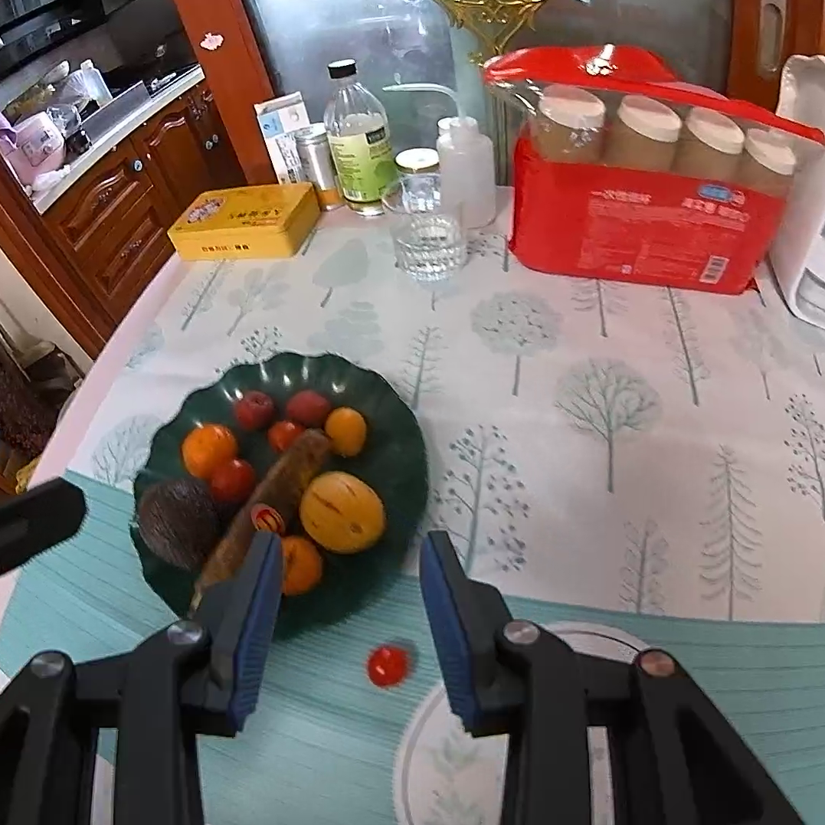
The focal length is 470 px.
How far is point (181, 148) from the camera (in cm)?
144.3
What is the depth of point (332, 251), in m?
0.522
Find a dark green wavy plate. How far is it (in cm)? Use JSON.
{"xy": [393, 466], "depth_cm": 34.1}
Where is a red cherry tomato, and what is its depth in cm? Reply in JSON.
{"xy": [388, 659], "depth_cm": 26.2}
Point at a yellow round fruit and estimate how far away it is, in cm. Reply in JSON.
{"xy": [342, 515], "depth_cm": 28.8}
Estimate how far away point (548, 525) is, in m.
0.306
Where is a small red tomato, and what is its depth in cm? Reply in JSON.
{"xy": [231, 483], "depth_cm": 34.2}
